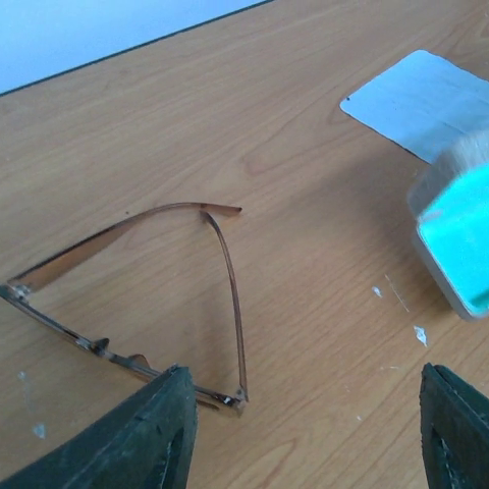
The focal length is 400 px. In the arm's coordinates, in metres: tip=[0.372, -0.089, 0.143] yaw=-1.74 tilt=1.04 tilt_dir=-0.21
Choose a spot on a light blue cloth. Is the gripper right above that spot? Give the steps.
Light blue cloth: pixel (425, 102)
Where the gripper would land: (293, 460)
Offset right in the picture ≈ 0.121 m
Offset up in the picture ≈ 0.299 m
Picture right, in the arm's axes = (cos(yaw), sin(yaw)) = (cos(-1.74), sin(-1.74)) = (-0.168, -0.986)
Picture up, in the arm's axes = (-sin(yaw), cos(yaw)) = (0.986, -0.168)
Move = offset right × picture right + offset up × picture up = 0.121 × (-0.168, -0.986) + 0.299 × (0.986, -0.168) = (0.274, -0.170) m
Target = tip + move = (0.372, -0.089) + (0.274, -0.170) = (0.646, -0.259) m
Distance to move = √(0.274² + (-0.170)²) = 0.322 m
Lined up (within 0.02 m)? 0.322 ≥ 0.02, so no
